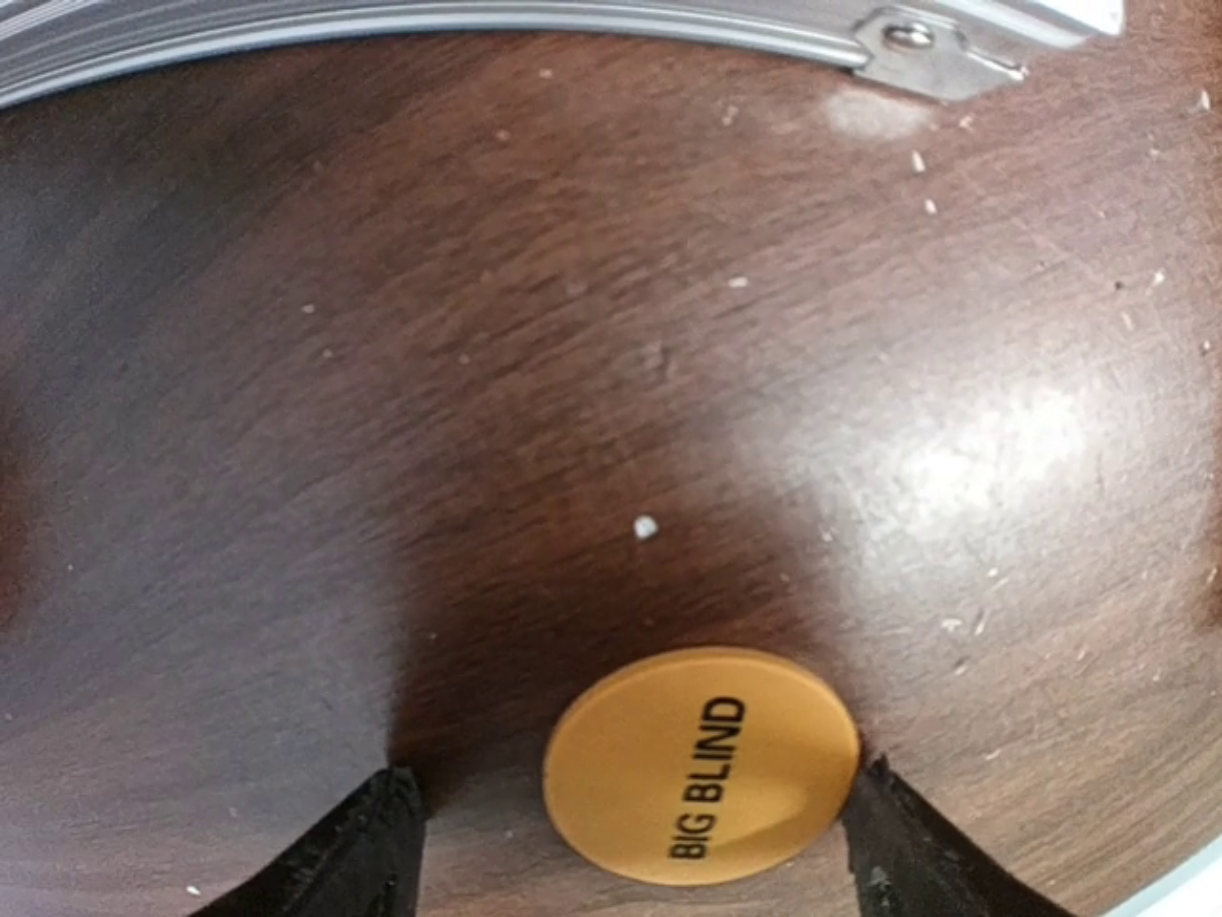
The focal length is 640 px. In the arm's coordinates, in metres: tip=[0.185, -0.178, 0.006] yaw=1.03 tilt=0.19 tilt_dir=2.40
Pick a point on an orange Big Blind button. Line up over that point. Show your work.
Orange Big Blind button: pixel (697, 768)
Going straight down, the gripper lands at: (635, 805)
Error right in the picture ~ 0.010 m
Error up in the picture ~ 0.011 m
Picture right, in the arm's axes = (cos(yaw), sin(yaw)) = (cos(1.03), sin(1.03)) = (0.515, 0.857)
Picture up, in the arm's axes = (-sin(yaw), cos(yaw)) = (-0.857, 0.515)
Move = error right * picture right + error up * picture up = 0.010 * (0.515, 0.857) + 0.011 * (-0.857, 0.515) = (-0.004, 0.014) m
Goal = tip + move = (0.185, -0.178) + (-0.004, 0.014) = (0.181, -0.164) m
Length of the move = sqrt((-0.004)**2 + 0.014**2) = 0.015 m
Lined up before the move (within 0.02 m)? 0.015 < 0.02, so yes
